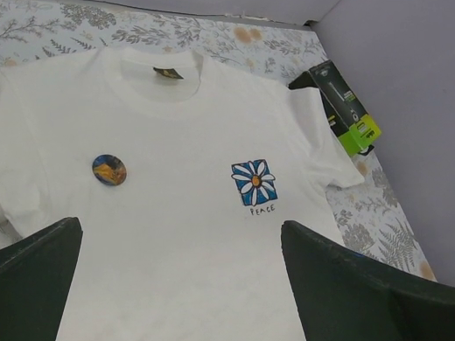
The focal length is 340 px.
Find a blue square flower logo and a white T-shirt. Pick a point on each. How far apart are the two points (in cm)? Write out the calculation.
Blue square flower logo: pixel (253, 177), depth ≈ 54.0 cm
White T-shirt: pixel (181, 305), depth ≈ 41.0 cm
Offset across the image ≈ 19.2 cm
Depth offset = 54.0 - 41.0 = 13.0 cm
Total distance = √(offset across the image² + depth offset²) = √(19.2² + 13.0²) = 23.2 cm
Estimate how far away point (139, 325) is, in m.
0.379
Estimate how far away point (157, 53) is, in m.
0.542
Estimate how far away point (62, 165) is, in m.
0.404
